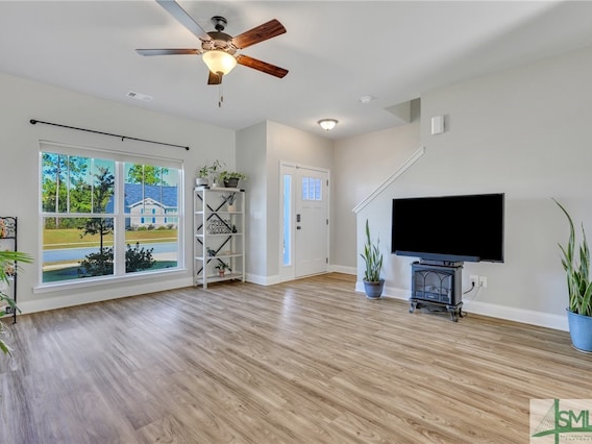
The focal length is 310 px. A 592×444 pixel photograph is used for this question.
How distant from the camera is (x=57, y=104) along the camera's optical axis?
386cm

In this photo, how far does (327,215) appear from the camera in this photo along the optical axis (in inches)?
246

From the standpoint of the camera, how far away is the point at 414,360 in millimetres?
2380

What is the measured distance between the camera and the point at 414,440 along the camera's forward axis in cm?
154

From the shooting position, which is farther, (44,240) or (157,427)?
(44,240)

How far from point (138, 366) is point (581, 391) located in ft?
9.95

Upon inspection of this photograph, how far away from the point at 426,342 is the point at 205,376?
1.87m

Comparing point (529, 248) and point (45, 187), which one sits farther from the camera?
point (45, 187)

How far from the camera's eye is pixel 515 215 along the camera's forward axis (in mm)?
3224

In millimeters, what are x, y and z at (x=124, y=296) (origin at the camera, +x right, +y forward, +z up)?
(-2402, 4402, -1048)

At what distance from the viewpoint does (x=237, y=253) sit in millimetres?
5438

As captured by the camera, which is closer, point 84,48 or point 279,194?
point 84,48

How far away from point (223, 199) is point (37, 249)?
2.59 m

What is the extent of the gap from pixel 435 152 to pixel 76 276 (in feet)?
16.0

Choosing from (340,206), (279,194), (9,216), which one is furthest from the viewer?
(340,206)

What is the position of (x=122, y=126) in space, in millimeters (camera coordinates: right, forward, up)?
(-2414, 4371, 1330)

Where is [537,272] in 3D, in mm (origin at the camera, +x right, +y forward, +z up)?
(2452, 3072, -513)

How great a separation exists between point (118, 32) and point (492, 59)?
3558 mm

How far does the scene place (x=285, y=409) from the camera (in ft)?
5.94

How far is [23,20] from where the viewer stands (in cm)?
258

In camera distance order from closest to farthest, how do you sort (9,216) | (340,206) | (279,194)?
1. (9,216)
2. (279,194)
3. (340,206)

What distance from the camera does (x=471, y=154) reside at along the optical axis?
3514 millimetres

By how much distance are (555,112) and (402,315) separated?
2.59m
